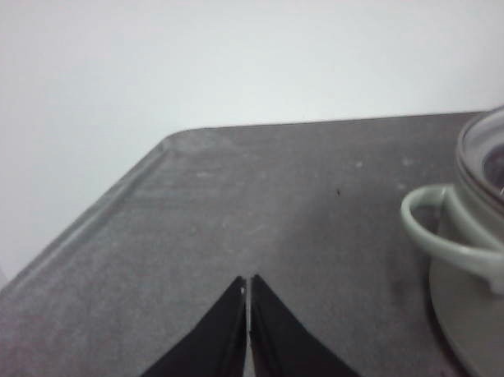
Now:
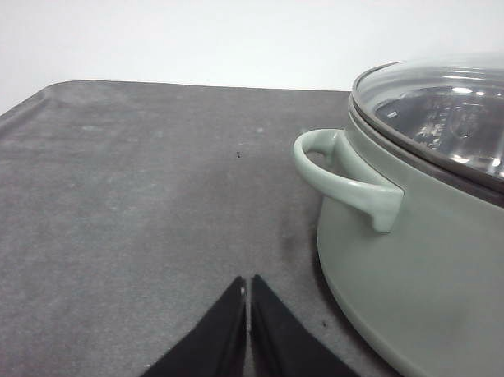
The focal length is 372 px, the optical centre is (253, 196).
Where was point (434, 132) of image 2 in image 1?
out of view
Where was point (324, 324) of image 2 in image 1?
[442, 375]
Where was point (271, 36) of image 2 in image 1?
[365, 68]
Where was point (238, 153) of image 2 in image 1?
[337, 190]
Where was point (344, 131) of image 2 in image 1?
[452, 187]
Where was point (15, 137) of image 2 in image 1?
[145, 187]
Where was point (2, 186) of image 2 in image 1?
[139, 232]
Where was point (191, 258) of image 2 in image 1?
[301, 301]
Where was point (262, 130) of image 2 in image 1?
[361, 164]
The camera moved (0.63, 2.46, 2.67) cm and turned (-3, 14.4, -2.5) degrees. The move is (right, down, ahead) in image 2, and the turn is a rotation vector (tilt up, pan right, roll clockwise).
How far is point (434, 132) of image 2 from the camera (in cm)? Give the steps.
In image 1: out of view, so can't triangulate
Estimated depth: about 31.3 cm
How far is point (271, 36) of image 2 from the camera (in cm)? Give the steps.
In image 1: (365, 68)
Lens distortion: small
Corrected for the turn = (365, 68) rotated by (3, -14.4, 2.5) degrees = (275, 55)
Parallax in y = 55 - 36 = 19 px
Pixels from centre = 55 - 196 = -141 px
Depth = (focal length * move down - pixels from centre * move ahead) / parallax = (372 * 2.46 - (-141) * 2.67) / 19 = (915.12 - (-376.47)) / 19 = 1291.59 / 19 = 68.0 cm
